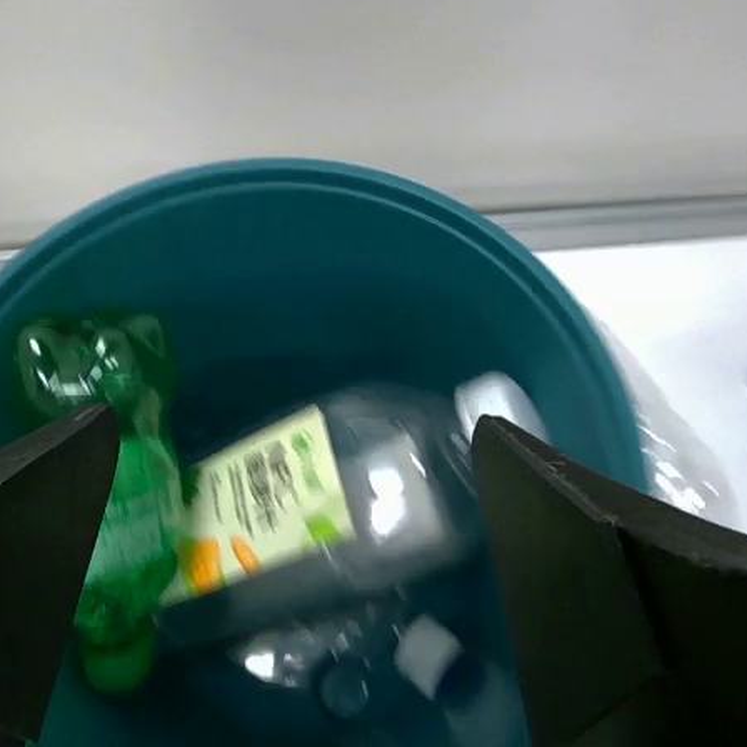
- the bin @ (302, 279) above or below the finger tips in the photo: above
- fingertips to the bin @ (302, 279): 175mm
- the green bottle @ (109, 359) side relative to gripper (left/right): left
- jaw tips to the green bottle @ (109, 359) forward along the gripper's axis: 70mm
